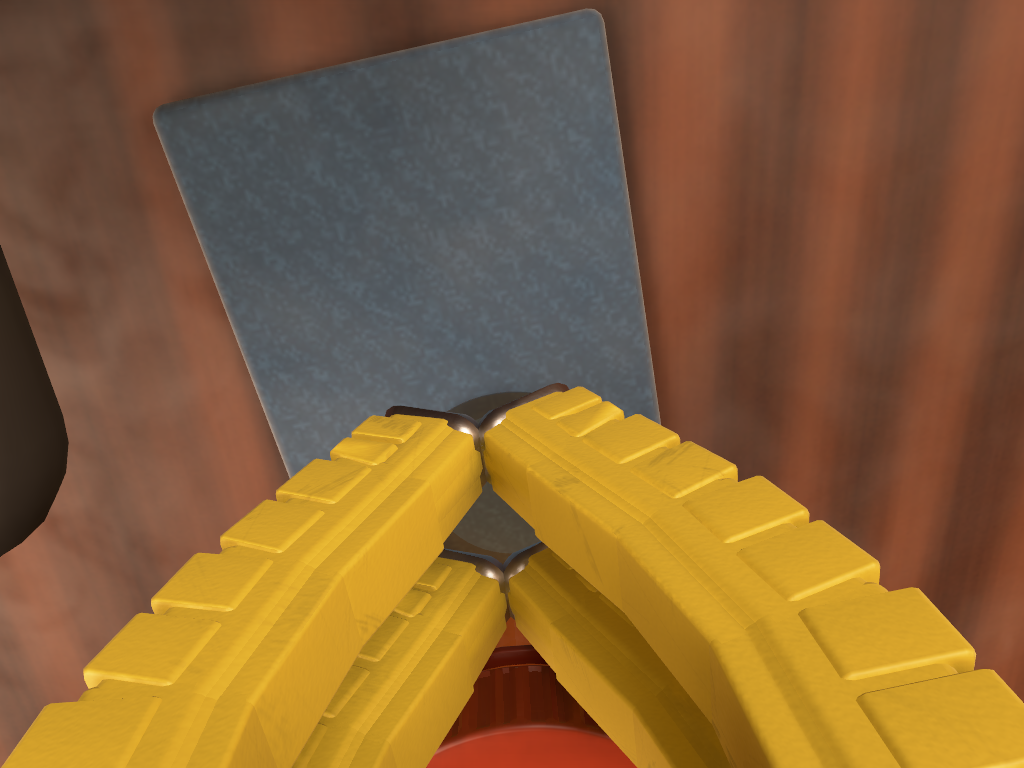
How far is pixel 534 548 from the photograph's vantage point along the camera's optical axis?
0.477ft

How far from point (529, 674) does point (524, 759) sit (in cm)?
1.4

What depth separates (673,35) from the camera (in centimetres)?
20.7

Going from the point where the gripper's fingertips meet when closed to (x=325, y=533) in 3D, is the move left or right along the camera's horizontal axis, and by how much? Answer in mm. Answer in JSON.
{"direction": "left", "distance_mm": 22}

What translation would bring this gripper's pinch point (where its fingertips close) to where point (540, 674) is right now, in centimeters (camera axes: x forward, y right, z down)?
(-0.1, 0.8, 2.9)

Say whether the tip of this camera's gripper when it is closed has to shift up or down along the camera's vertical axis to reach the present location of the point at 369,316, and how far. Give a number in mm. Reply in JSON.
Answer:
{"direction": "up", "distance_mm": 43}

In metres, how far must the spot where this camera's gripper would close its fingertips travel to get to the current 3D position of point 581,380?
0.101

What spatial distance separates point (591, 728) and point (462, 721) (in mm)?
22

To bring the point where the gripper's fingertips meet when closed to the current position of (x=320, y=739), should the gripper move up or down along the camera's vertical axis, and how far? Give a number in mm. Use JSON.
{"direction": "down", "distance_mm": 27}

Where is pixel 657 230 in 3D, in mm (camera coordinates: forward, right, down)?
(229, 42, -44)

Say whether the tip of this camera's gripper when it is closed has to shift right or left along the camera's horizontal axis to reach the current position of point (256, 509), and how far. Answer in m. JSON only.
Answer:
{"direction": "left", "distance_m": 0.033}

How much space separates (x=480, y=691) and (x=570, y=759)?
19 mm

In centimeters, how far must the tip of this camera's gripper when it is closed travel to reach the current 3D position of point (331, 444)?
11.6

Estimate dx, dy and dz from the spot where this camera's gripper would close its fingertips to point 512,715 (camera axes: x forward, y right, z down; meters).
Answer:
(-0.009, 0.003, 0.033)

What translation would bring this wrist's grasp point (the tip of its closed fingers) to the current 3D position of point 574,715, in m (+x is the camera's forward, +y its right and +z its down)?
(-0.010, 0.014, 0.033)

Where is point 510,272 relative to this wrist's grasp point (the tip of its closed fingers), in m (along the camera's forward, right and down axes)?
(0.080, 0.003, -0.055)

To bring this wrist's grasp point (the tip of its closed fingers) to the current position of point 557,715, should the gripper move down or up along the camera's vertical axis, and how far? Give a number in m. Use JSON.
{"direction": "down", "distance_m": 0.033}

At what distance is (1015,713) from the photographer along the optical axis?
6.7cm

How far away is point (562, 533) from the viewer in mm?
113

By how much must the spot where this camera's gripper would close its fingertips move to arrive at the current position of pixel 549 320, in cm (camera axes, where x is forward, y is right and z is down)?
(8.7, 1.4, -4.2)
